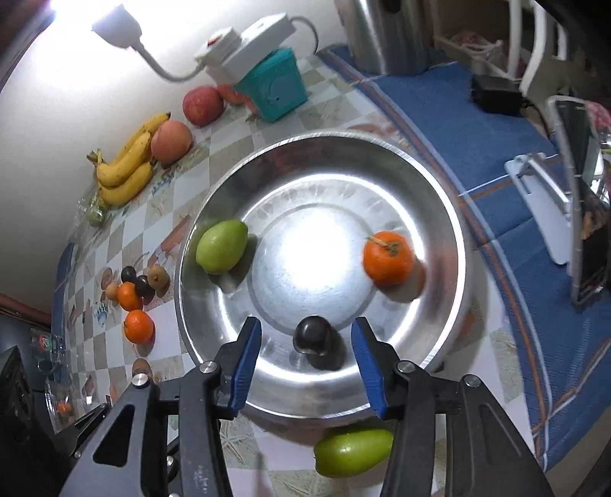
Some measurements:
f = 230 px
(1) If the image were flipped vertically, which would be further left, the orange at pixel (x=387, y=252) or the green fruit at pixel (x=221, y=247)?
Options: the green fruit | the orange
Solution: the green fruit
(2) If the arm swaps the places of the orange at pixel (x=387, y=252) and the green fruit at pixel (x=221, y=247), which way does the green fruit at pixel (x=221, y=247) travel in the image, left or right?
Options: left | right
Solution: right
